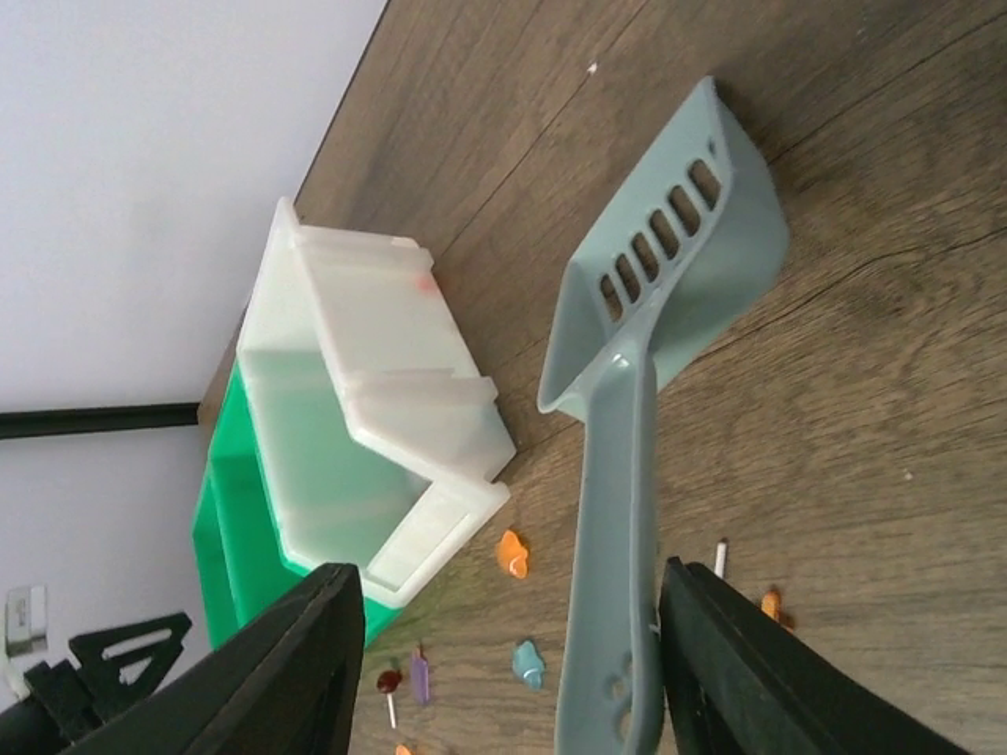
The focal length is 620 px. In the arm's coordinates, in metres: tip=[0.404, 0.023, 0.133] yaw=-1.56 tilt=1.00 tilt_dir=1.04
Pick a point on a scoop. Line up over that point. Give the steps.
Scoop: at (663, 235)
Going straight down, the gripper lands at: (582, 580)
Gap right in the picture: about -0.059 m, ignoring height (the point only appears right of the landing spot because of the viewpoint)
Gap up in the picture: about 0.084 m
Picture right, in the arm's axes = (cos(yaw), sin(yaw)) = (cos(-1.56), sin(-1.56)) = (0.011, -1.000)
Picture up, in the arm's axes = (-sin(yaw), cos(yaw)) = (1.000, 0.011)
Move = gap right * picture right + gap up * picture up = -0.059 * (0.011, -1.000) + 0.084 * (1.000, 0.011) = (0.083, 0.060) m
Goal = tip + move = (0.404, 0.023) + (0.083, 0.060) = (0.487, 0.083) m
Length of the move = sqrt(0.083^2 + 0.060^2) = 0.102 m
Lined up to begin with (within 0.02 m)? 0.102 >= 0.02, so no
